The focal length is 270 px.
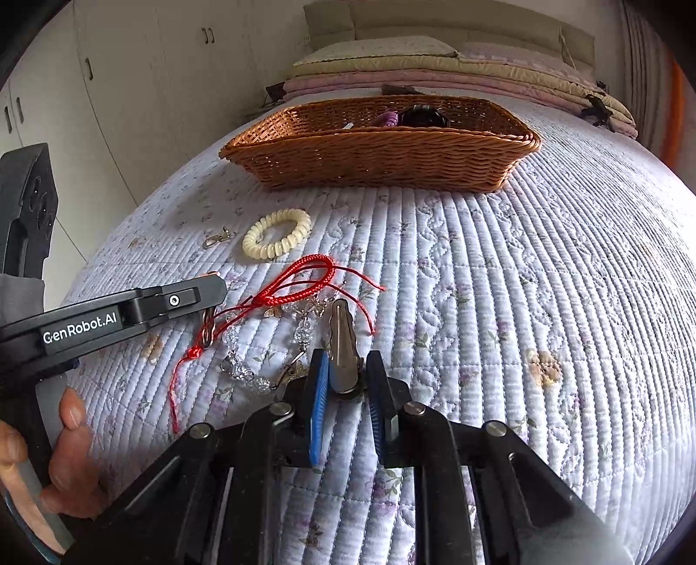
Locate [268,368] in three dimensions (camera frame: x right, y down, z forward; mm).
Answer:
(-40, 41, 129)

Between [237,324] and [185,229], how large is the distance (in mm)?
164

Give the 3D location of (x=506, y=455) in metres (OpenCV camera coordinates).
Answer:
(0.043, 0.045, 0.052)

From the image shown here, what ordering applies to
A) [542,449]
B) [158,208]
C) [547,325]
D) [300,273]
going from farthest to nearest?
1. [158,208]
2. [300,273]
3. [547,325]
4. [542,449]

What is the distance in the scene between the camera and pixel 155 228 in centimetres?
26.6

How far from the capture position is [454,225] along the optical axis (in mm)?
179

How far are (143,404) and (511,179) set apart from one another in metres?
0.361

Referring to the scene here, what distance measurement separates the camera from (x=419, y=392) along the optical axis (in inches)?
4.35

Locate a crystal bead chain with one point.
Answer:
(239, 368)

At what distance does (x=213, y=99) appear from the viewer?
1.147m

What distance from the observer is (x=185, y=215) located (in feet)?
0.877

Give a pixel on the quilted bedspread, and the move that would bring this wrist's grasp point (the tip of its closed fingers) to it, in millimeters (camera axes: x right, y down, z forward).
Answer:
(544, 283), offset (122, -41, 5)

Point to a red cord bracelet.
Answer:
[305, 283]

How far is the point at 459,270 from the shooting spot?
15.1 centimetres

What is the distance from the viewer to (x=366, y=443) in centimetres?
10.0

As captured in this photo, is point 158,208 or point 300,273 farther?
point 158,208

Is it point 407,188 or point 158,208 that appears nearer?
point 407,188

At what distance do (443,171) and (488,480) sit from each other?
0.209 metres

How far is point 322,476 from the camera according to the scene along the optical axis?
0.091m

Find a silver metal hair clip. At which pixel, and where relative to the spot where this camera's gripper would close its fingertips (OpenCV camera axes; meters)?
(342, 348), offset (-0.003, -0.008, -0.001)

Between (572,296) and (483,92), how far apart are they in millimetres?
1048
